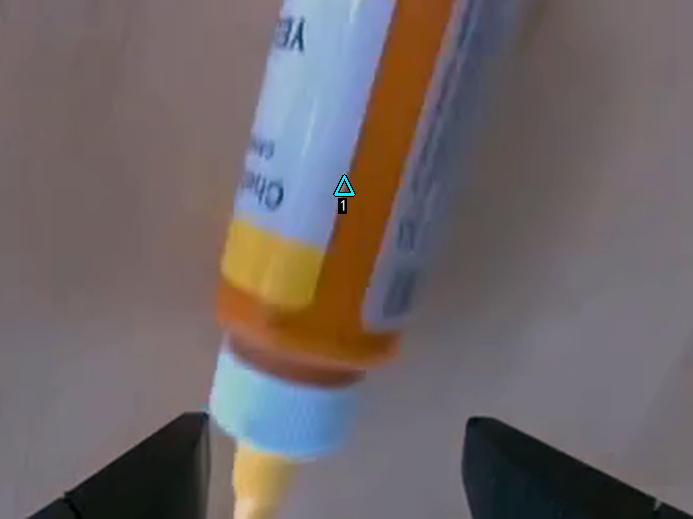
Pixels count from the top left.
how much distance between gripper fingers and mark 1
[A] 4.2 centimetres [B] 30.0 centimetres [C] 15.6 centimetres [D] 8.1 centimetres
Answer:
A
